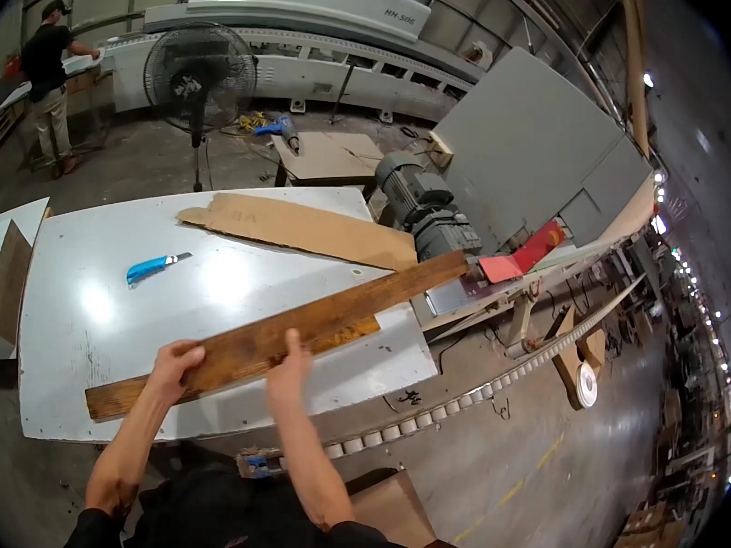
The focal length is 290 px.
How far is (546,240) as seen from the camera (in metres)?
0.808

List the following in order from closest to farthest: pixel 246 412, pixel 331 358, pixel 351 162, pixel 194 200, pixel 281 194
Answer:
pixel 246 412 < pixel 331 358 < pixel 194 200 < pixel 281 194 < pixel 351 162

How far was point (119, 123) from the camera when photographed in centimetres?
175.4

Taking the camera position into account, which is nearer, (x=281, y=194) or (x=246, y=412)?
(x=246, y=412)

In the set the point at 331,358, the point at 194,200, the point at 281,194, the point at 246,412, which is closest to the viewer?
the point at 246,412

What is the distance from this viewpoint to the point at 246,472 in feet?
1.235

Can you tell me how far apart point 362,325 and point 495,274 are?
0.456m

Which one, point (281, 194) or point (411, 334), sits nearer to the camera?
point (411, 334)

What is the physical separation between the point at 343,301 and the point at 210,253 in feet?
1.295

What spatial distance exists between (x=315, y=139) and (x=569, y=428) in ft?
10.770

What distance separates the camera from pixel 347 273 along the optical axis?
81.1 cm

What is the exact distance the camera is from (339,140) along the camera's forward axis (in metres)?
1.401

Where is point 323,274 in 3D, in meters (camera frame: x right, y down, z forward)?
(-0.117, 0.001, 0.785)

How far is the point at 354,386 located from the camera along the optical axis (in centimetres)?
64.3

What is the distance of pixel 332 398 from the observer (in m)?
0.606

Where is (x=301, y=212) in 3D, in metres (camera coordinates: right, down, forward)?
(-0.193, -0.189, 0.840)

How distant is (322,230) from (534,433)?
2273 millimetres

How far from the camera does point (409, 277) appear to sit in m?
0.684

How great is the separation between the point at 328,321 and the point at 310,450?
9.96 inches

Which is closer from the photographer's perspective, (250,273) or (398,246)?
(250,273)

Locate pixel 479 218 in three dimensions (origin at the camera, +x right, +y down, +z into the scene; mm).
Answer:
(494, -239, 1152)

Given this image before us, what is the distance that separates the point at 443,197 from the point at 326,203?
0.466m

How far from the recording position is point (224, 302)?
0.643 metres
